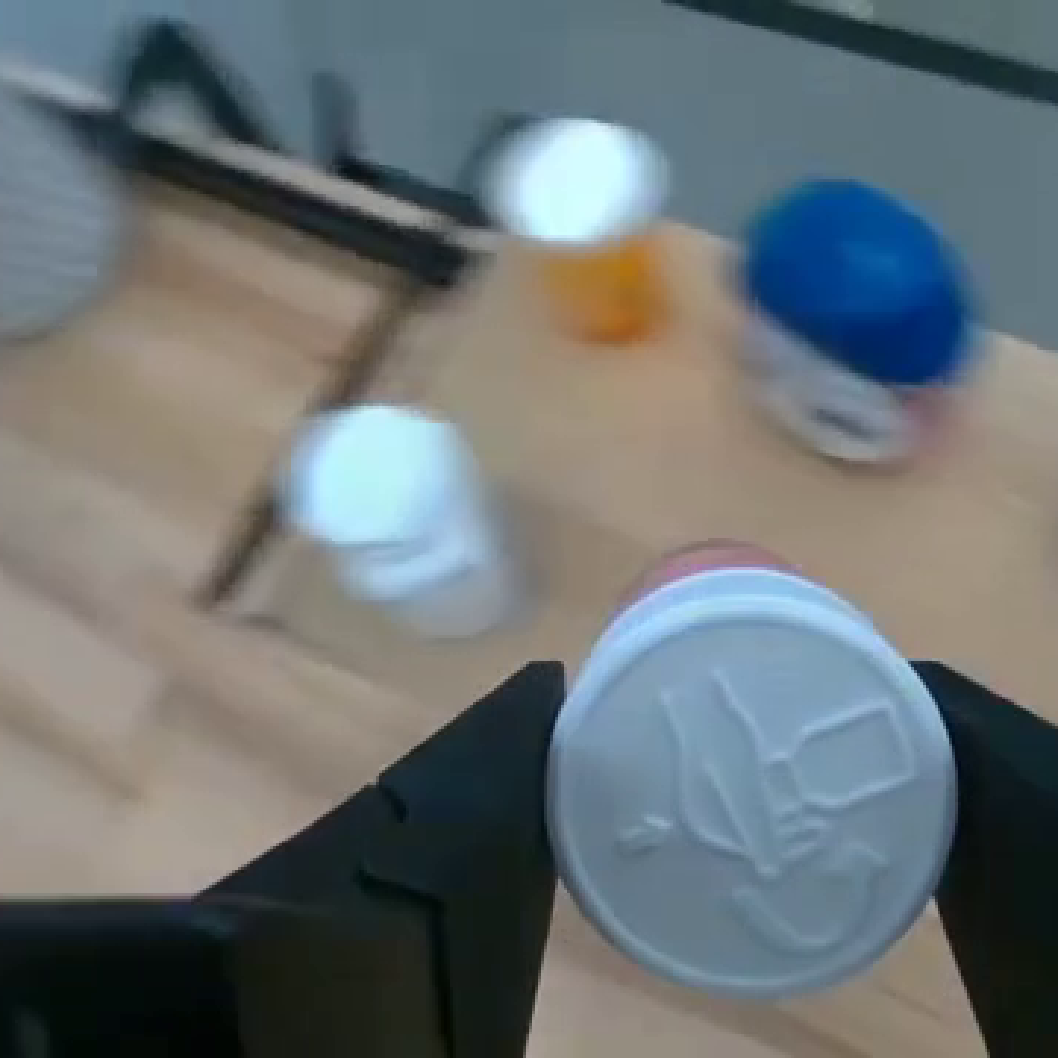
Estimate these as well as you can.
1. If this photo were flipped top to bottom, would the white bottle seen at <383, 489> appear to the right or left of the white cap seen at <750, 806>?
Left
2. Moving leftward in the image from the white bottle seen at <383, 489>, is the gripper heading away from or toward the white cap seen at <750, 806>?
Away from
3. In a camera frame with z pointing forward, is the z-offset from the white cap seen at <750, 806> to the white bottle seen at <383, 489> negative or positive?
Positive
